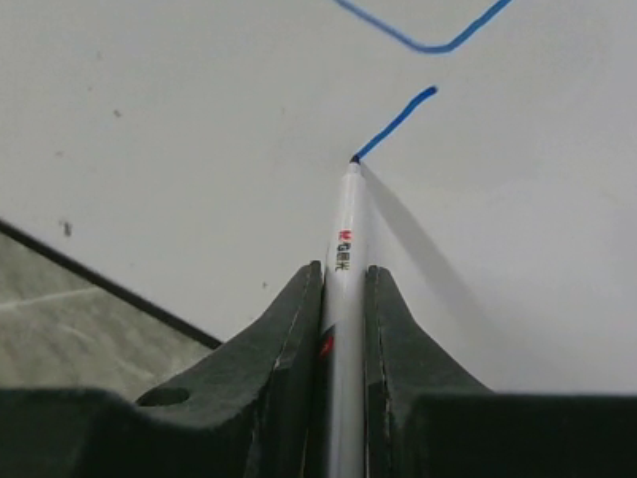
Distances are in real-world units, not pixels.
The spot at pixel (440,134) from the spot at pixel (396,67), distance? Approx. 23 millimetres.
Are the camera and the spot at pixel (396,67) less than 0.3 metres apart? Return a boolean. True
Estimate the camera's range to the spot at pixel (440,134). Approx. 178 millimetres.
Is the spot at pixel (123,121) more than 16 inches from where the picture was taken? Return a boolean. False
